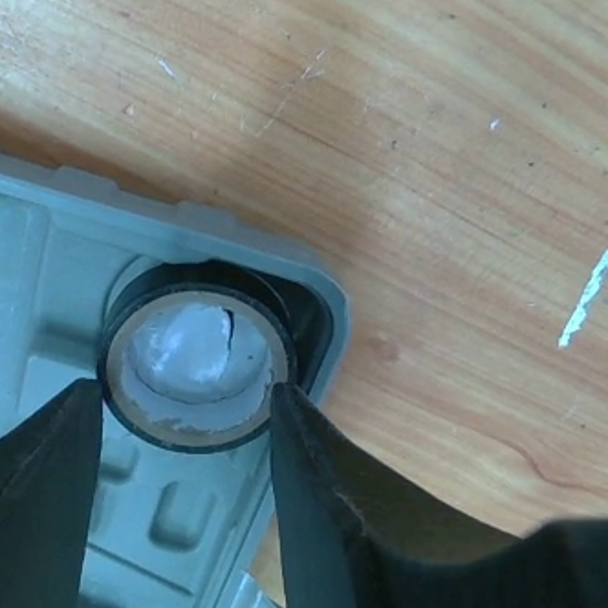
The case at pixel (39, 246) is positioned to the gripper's left.
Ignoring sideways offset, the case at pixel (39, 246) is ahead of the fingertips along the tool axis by 3 cm.
